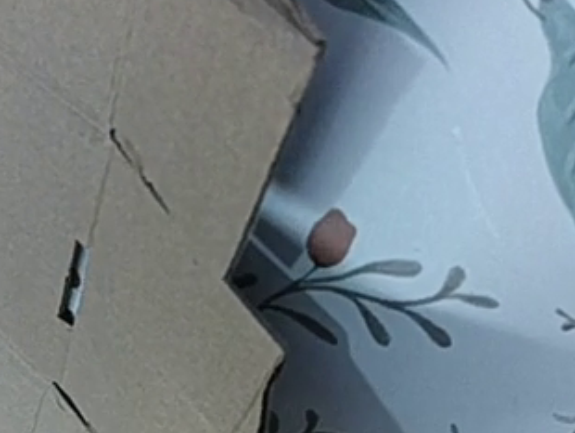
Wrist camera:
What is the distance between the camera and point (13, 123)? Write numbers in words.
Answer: one hundred thirty-five millimetres
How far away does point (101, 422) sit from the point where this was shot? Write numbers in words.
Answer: one hundred fifty-five millimetres
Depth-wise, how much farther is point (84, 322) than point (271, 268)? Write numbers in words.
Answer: thirty-five millimetres
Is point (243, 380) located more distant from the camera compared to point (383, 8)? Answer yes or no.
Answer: yes
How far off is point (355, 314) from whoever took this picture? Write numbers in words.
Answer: one hundred two millimetres
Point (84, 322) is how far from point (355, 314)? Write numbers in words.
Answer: seventy-three millimetres
